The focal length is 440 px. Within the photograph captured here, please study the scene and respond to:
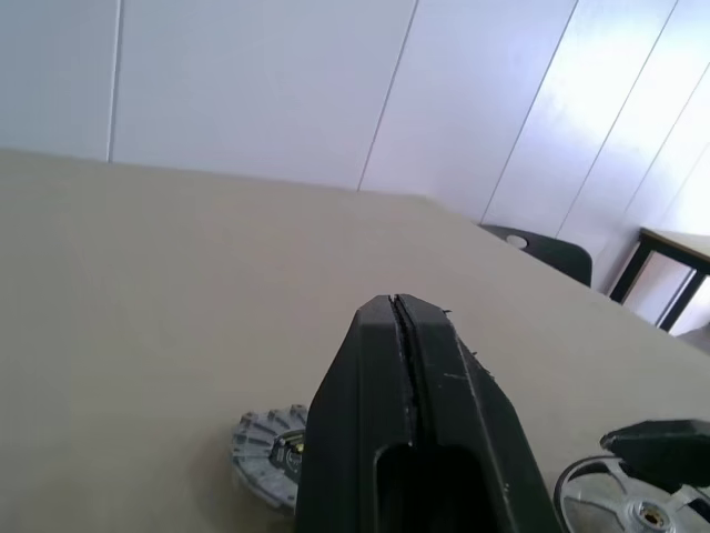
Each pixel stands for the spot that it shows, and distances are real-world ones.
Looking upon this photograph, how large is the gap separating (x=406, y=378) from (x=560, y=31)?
1083mm

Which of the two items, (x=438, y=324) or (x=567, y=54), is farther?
(x=567, y=54)

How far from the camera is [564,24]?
91.6cm

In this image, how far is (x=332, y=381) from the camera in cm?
7.1

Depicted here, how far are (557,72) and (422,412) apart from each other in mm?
1109

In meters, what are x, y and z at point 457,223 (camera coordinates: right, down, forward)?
(0.191, -0.083, 0.832)

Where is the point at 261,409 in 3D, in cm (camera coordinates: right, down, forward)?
(-5.6, 8.3, 25.6)

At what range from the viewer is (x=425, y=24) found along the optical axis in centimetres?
77.5

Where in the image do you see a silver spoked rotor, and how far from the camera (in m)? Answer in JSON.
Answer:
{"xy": [634, 506], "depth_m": 0.215}

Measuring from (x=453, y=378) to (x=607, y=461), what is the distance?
0.757ft

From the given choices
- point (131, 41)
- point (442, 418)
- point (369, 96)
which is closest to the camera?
point (442, 418)

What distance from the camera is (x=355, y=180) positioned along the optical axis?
85.3 cm

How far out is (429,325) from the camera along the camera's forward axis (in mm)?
76

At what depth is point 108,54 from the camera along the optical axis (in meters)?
0.555

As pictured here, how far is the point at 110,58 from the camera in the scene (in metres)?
0.557

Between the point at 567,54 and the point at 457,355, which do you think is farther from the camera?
the point at 567,54

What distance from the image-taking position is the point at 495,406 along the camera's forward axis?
0.064m

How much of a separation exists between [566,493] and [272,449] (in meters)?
0.156
